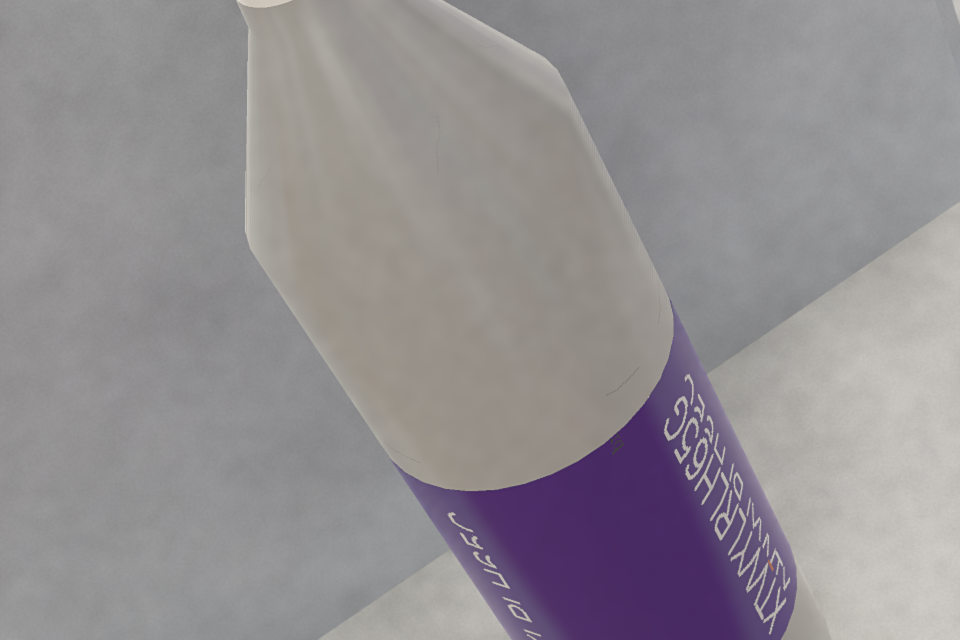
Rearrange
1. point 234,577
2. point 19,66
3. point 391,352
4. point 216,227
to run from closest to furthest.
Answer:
point 391,352 < point 19,66 < point 216,227 < point 234,577

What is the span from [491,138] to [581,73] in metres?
0.185

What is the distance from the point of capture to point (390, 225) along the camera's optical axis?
0.468 meters

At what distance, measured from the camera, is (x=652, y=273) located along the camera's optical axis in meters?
0.530

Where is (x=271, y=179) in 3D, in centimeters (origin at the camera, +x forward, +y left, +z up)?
(47.9, 4.9, 3.3)

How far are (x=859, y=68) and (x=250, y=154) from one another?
283 millimetres

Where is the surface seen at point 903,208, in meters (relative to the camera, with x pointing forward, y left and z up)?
(0.740, -0.154, 0.041)

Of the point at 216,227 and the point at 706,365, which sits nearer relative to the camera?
the point at 216,227

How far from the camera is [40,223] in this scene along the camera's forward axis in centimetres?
59.6

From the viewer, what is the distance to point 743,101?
0.683m

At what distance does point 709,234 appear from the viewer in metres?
0.707

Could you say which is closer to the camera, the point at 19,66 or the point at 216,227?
the point at 19,66

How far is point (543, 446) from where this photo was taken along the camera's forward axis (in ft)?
1.683

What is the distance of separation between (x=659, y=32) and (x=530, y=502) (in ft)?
0.637

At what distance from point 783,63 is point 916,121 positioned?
0.222 ft

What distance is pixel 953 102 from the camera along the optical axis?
72.3cm

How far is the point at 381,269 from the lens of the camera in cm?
47.1

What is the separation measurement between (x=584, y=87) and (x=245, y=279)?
0.125 m

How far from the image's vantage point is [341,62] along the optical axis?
45.8 centimetres

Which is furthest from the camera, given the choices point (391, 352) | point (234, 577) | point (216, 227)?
point (234, 577)

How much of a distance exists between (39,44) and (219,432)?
153 millimetres

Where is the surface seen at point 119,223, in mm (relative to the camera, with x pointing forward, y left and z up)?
(607, 108, 29)

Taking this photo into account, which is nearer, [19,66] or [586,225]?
[586,225]
